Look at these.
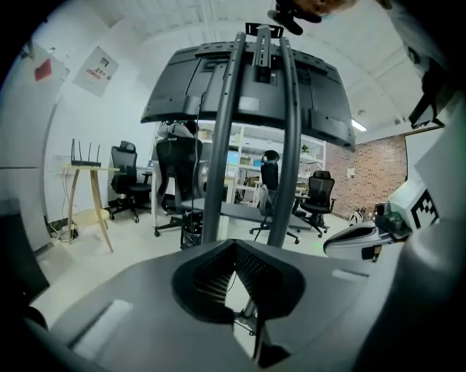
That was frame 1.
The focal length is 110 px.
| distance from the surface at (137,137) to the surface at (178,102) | 198.7 cm |
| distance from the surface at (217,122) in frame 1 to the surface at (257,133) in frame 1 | 237.0 cm |
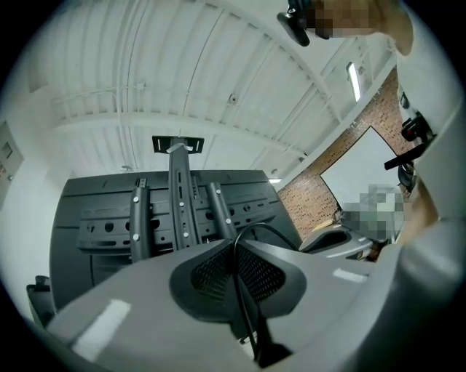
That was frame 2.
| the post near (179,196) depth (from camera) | 31.8 cm |
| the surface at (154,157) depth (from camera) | 164.1 cm |
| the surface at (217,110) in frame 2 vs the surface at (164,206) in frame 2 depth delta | 110.9 cm |
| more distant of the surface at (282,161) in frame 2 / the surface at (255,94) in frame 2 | the surface at (282,161) in frame 2 |
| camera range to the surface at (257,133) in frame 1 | 234.0 cm |
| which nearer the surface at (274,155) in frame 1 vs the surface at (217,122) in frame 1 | the surface at (217,122) in frame 1 |
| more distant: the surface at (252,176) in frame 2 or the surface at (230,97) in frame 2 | the surface at (230,97) in frame 2 |
